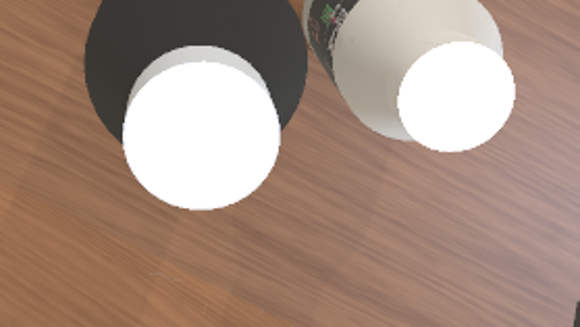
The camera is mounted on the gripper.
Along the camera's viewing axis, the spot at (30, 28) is 0.314 m out.
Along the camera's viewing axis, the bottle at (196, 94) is 0.155 m out.
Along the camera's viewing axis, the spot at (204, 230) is 0.355 m out.
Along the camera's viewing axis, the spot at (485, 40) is 0.244 m out.
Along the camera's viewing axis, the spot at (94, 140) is 0.334 m out.
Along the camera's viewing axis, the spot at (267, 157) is 0.162 m out.
